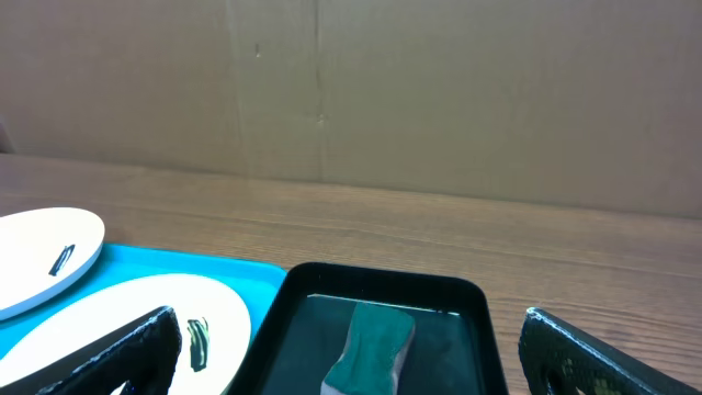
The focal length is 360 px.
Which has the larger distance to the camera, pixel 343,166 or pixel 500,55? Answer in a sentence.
Of pixel 343,166 and pixel 500,55, the one farther from the camera is pixel 343,166.
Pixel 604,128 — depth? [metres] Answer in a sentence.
In this image, the depth of pixel 604,128 is roughly 0.520 metres.
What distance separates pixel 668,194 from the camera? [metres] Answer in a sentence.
Pixel 668,194 lies at roughly 0.541 metres from the camera.
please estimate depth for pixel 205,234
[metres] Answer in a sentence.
The camera sees pixel 205,234 at a depth of 0.488 metres.
